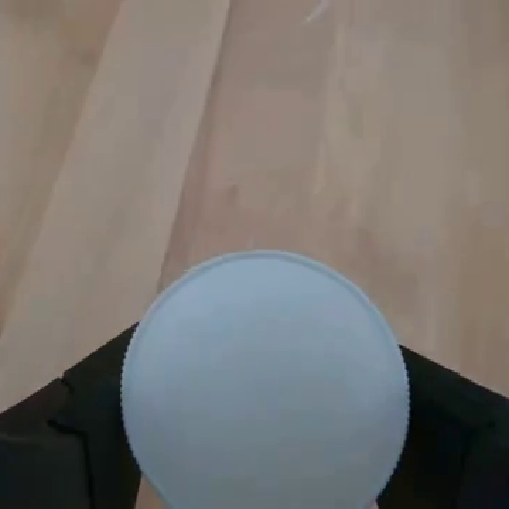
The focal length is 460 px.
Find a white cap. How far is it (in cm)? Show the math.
Pixel: (265, 382)
Edge pixels: (123, 380), (406, 380)
Apparent size = 406 - 123 = 283 px
Actual size ≈ 4.5 cm
Depth = focal length * actual size / apparent size = 460 * 4.5 / 283 = 7.3 cm
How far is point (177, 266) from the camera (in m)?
0.162
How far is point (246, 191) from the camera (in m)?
0.172
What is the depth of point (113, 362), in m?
0.080
